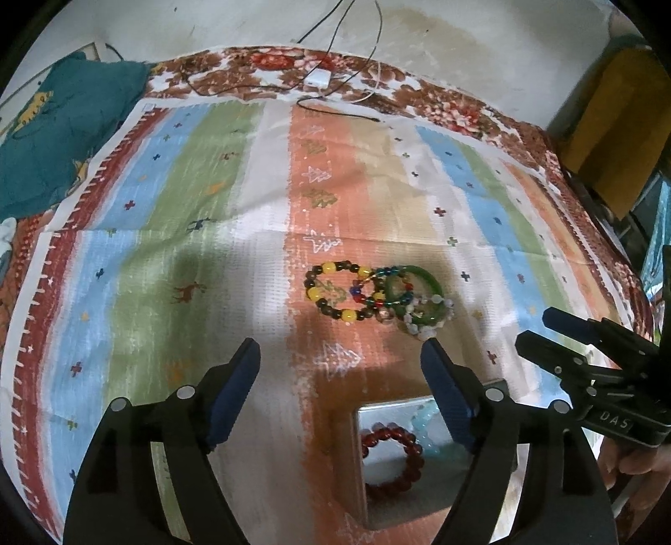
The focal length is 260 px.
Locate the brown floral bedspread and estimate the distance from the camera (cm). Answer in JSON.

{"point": [453, 109], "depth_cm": 68.9}

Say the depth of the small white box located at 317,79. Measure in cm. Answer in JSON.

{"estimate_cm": 57.8}

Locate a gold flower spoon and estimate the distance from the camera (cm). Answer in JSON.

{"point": null, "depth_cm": null}

